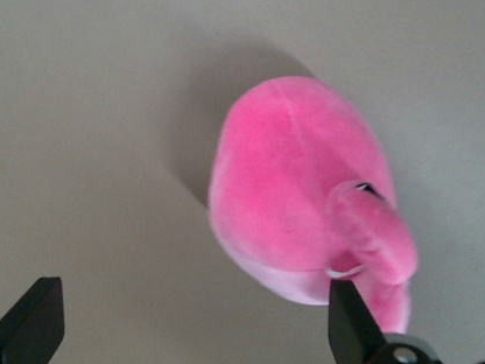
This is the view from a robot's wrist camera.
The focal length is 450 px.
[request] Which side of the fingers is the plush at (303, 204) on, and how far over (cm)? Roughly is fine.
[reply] Right by 6 centimetres.
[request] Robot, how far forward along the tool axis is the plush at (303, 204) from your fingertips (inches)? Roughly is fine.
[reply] Approximately 5 inches.
